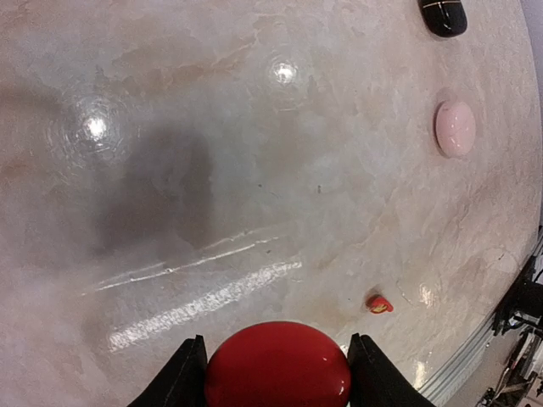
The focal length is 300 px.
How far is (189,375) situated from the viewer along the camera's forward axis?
0.241 ft

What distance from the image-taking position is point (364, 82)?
174mm

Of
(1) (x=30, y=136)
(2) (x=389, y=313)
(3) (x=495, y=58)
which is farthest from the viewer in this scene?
(3) (x=495, y=58)

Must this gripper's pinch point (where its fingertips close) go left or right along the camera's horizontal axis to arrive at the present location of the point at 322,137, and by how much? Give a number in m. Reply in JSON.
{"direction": "right", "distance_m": 0.027}

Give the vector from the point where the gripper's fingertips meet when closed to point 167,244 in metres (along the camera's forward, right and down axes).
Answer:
(0.043, -0.052, -0.031)

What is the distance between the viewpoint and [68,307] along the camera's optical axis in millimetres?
118

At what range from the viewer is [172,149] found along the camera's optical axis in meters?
0.131

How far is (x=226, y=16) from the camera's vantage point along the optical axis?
13.0 centimetres

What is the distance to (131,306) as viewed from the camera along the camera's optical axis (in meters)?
0.133

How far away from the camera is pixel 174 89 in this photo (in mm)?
126

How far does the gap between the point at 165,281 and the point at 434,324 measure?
0.279 meters

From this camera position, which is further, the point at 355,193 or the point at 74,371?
the point at 355,193

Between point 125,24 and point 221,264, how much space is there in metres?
0.129

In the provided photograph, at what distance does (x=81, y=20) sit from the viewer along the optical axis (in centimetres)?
10.0

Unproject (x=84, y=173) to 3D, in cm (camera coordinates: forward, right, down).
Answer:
(11.5, -8.3, -1.4)

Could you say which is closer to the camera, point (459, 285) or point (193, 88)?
point (193, 88)

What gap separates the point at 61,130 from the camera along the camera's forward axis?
106 mm

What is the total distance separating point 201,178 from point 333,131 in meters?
0.081

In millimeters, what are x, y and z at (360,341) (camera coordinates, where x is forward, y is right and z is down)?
(84, 27, 43)

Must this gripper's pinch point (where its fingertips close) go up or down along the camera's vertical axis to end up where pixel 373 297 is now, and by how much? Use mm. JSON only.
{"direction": "down", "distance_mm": 20}

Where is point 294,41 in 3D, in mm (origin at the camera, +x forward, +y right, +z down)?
(149, 12, -90)

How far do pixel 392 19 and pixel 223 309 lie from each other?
0.225 m

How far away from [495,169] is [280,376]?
1.150ft

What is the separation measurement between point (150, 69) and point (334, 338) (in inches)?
8.07

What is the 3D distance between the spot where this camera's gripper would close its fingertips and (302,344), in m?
0.020

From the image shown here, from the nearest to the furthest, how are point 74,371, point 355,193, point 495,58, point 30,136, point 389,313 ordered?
point 30,136, point 74,371, point 355,193, point 389,313, point 495,58

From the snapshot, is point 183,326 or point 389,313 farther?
point 389,313
